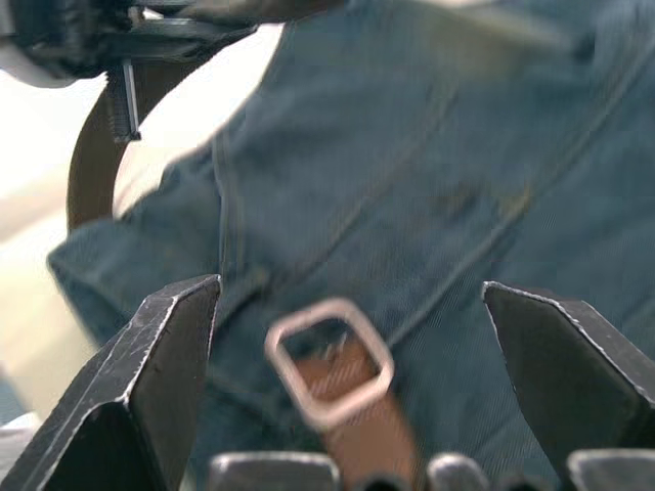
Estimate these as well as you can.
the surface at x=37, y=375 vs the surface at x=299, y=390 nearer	the surface at x=299, y=390
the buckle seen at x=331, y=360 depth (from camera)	17 centimeters
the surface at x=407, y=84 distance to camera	29 centimeters
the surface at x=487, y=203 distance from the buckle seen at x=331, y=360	12 centimeters
